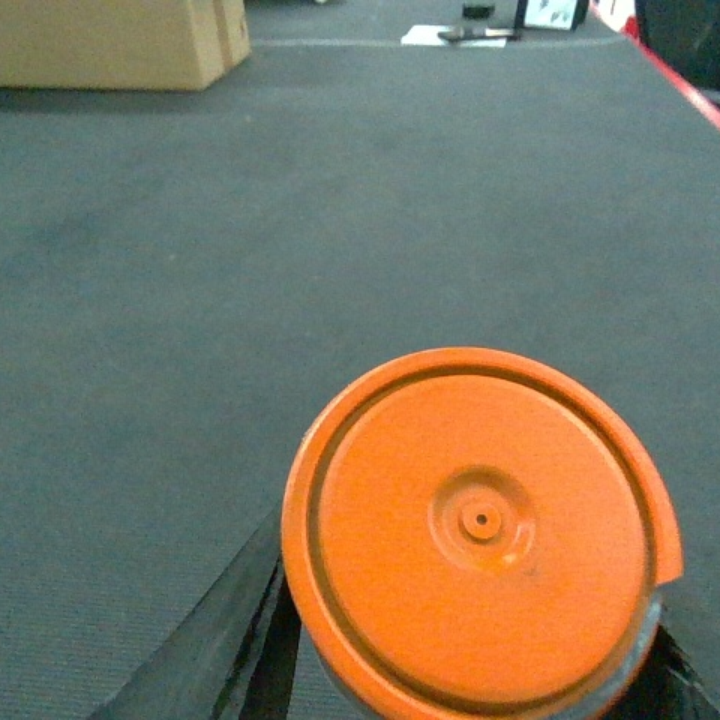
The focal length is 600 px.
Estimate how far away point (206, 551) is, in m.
0.313
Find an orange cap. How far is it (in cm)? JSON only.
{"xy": [480, 533], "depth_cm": 6.7}
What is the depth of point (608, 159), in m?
0.741
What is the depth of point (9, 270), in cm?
55.1
